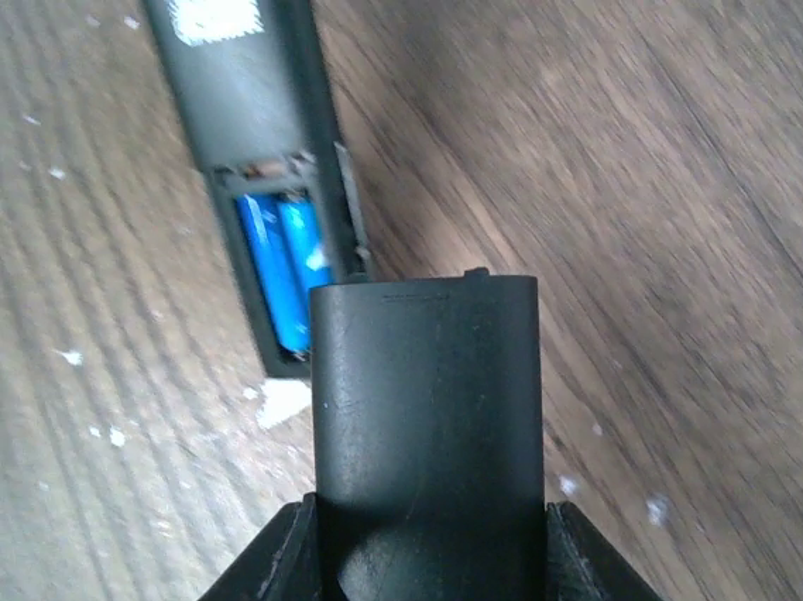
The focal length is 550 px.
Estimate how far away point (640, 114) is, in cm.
16.2
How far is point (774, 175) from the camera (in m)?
0.15
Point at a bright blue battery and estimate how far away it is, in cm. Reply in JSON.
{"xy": [258, 210], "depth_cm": 13.2}
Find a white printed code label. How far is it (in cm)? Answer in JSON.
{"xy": [195, 27], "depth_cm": 11.8}
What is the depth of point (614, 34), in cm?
16.7
